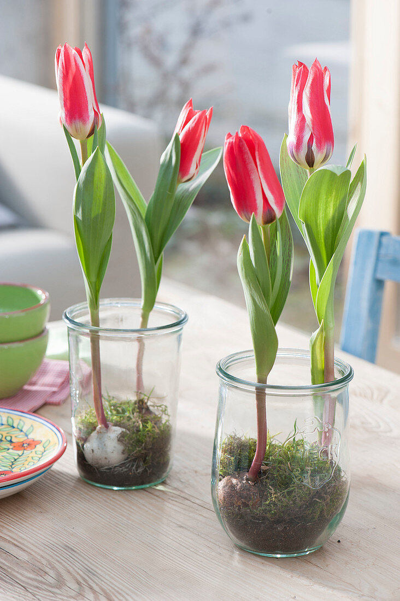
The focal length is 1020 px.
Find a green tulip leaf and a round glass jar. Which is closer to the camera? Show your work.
Green tulip leaf: pixel (136, 227), depth ≈ 74.1 cm
Round glass jar: pixel (288, 457), depth ≈ 65.6 cm
Comparison: 65.6 < 74.1
Closer: round glass jar
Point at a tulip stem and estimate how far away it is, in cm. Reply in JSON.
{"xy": [96, 367], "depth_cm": 75.5}
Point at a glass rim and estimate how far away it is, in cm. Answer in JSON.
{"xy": [278, 386], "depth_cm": 64.1}
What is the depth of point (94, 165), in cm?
69.0
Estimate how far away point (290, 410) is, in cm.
65.0
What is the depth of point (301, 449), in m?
0.66
